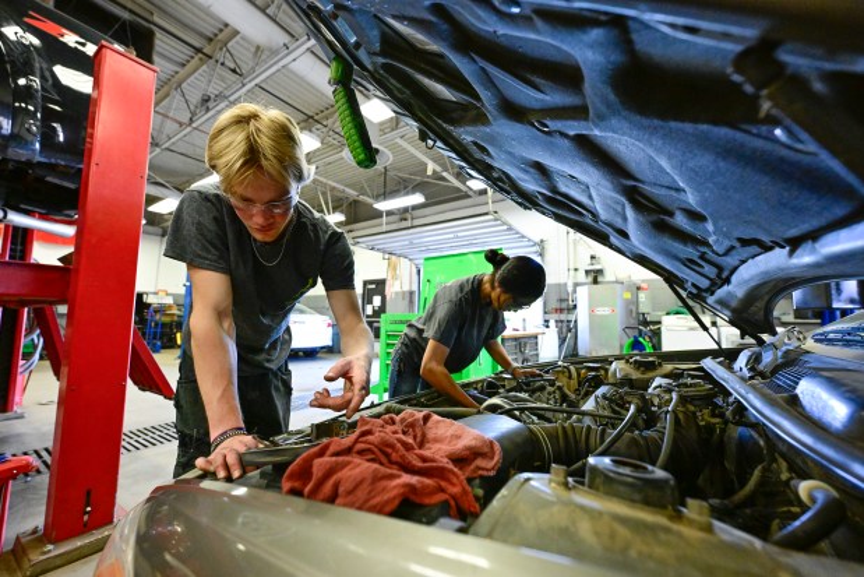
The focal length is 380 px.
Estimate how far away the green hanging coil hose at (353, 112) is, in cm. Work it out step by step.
Opposite edges: (335, 56), (366, 169)
Real size: about 30.1 cm
Size in the image = sqrt((366 - 335)^2 + (169 - 56)^2) = 117 px
Depth = focal length * real size / size in the image = 380 * 30.1 / 117 = 97.8 cm
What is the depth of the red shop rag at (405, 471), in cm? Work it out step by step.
Opposite edges: (289, 464), (496, 472)
Real size: about 28.7 cm
Size in the image = sqrt((496 - 289)^2 + (472 - 464)^2) = 207 px
Depth = focal length * real size / size in the image = 380 * 28.7 / 207 = 52.7 cm
